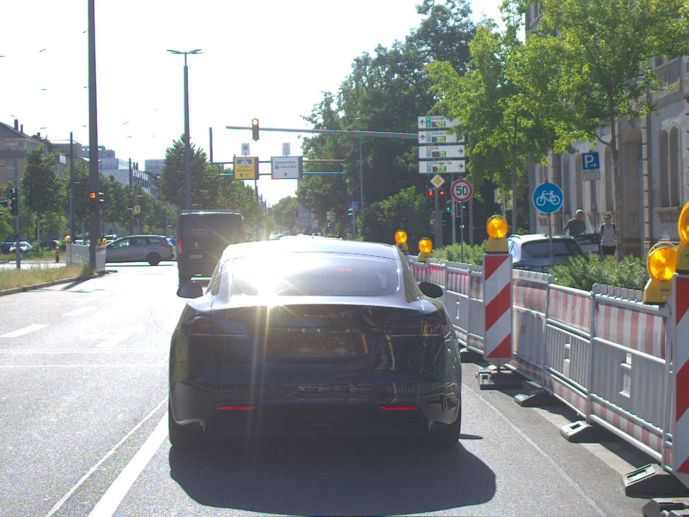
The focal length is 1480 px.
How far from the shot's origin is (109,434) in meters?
11.0

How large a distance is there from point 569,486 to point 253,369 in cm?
201

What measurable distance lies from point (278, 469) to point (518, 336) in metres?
5.46

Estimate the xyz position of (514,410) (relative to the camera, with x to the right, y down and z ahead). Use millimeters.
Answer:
(1447, 1287, 12540)

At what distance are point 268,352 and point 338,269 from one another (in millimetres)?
1081

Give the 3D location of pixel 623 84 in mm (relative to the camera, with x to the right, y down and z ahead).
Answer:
(4975, -3083, 26222)

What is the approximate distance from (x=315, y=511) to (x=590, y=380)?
3.90 metres

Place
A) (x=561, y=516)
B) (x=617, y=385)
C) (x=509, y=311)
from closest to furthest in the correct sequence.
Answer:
(x=561, y=516) < (x=617, y=385) < (x=509, y=311)

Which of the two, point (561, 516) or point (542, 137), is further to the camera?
point (542, 137)

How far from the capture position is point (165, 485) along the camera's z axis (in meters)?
8.83

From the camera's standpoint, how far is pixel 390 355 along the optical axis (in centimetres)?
898

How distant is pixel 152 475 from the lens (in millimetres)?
9131

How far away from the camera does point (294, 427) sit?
900cm

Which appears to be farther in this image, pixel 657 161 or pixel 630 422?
pixel 657 161

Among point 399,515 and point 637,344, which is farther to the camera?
point 637,344

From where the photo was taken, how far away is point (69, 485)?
884 cm

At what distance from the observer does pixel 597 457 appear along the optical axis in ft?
32.6

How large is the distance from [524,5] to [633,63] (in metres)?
11.6

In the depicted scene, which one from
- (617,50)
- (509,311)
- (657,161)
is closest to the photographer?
(509,311)

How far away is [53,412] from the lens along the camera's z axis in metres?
12.2

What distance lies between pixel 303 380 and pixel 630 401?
236cm

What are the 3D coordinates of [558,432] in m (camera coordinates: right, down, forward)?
(1.62, 1.31, 11.21)

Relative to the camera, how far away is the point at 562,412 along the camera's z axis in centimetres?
1247
